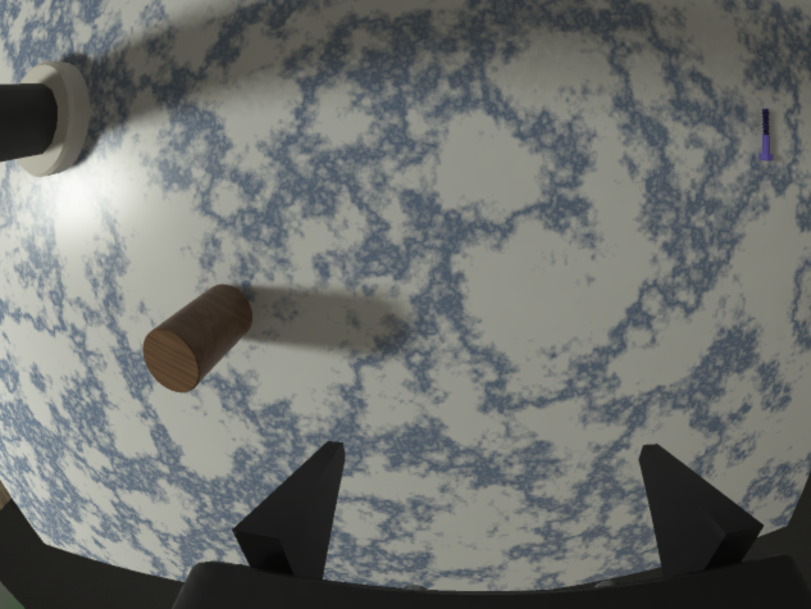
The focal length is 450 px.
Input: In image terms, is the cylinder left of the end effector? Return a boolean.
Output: True
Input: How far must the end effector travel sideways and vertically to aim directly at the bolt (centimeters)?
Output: Right 18.8cm, then up 9.6cm
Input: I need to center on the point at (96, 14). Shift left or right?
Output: Left
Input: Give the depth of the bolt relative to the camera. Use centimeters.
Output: 23.0cm
